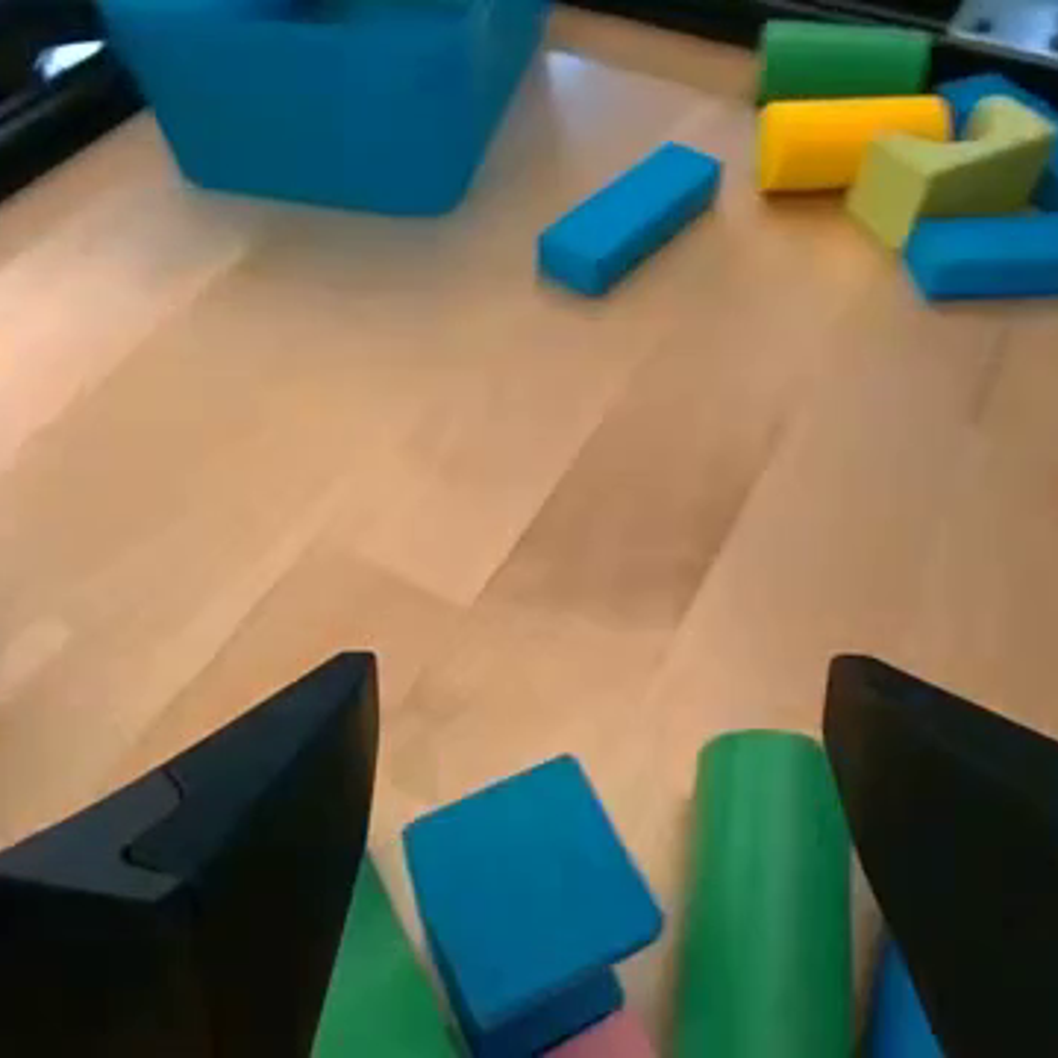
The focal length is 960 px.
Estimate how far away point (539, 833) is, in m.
0.143
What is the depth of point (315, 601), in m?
0.240
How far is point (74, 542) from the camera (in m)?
0.251
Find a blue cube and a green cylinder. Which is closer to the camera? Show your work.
Blue cube: at (530, 880), depth ≈ 13.8 cm
Green cylinder: at (765, 880), depth ≈ 16.8 cm
Comparison: 13.8 < 16.8
Closer to the camera: blue cube
